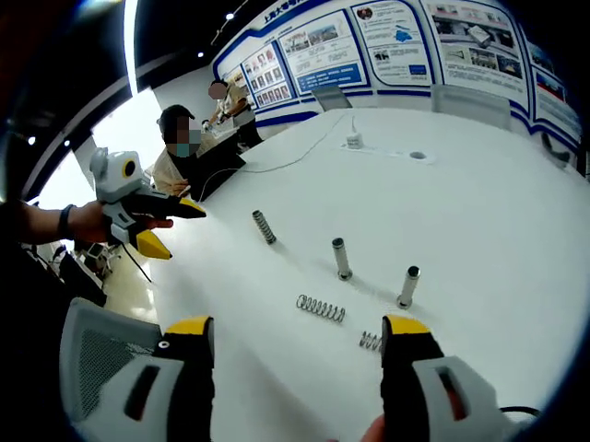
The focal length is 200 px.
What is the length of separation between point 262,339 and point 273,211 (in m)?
0.232

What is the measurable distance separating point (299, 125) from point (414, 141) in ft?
2.021

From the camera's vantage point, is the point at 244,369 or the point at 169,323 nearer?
the point at 244,369

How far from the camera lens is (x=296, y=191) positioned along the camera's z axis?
0.386 meters

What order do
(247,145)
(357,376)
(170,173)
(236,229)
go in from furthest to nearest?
(247,145) > (170,173) > (236,229) > (357,376)

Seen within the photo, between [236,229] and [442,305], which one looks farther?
[236,229]

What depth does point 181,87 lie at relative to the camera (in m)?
2.905

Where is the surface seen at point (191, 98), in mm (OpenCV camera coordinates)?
(-2455, -2960, 3195)

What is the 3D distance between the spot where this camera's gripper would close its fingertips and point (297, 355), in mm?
71

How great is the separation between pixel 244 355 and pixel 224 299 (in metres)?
0.089

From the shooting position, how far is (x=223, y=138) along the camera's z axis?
5.992ft

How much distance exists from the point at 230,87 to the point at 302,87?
1.071 meters

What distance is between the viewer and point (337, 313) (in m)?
0.182

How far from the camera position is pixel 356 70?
5.180 feet

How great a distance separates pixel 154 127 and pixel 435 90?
4.582 meters

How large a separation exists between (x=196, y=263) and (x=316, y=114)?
279.4 cm

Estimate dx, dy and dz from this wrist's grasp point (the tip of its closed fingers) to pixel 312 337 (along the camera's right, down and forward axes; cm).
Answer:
(0.9, 4.7, 4.6)

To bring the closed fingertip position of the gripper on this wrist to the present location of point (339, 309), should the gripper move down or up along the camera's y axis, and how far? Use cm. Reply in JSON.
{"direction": "down", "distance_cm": 2.2}

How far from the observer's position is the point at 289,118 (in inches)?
112.84

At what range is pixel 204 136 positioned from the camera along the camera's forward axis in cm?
89.1

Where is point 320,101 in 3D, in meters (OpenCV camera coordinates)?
(0.206, -1.218, 1.572)

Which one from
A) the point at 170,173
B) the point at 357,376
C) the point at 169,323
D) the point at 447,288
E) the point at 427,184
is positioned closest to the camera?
the point at 357,376

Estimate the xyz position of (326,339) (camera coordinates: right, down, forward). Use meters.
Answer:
(0.027, 0.107, 0.165)

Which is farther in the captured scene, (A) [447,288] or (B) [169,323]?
(B) [169,323]

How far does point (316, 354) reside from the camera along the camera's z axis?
156 millimetres

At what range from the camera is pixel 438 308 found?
145 mm

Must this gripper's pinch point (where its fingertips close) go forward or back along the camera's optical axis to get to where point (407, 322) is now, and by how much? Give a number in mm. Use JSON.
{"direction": "back", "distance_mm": 33}
